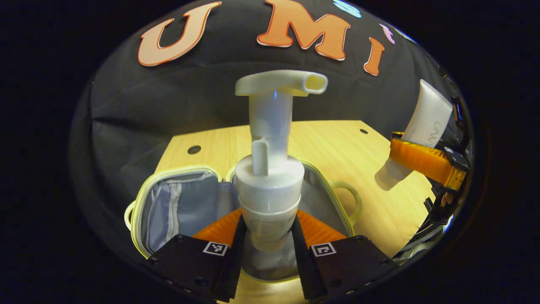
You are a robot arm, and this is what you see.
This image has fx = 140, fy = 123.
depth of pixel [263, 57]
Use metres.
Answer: around 0.351 m
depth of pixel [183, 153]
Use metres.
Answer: around 0.463 m
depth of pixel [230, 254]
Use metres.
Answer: around 0.060 m
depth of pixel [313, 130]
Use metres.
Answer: around 0.623 m
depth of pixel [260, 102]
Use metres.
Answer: around 0.065 m
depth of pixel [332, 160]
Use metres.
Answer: around 0.457 m
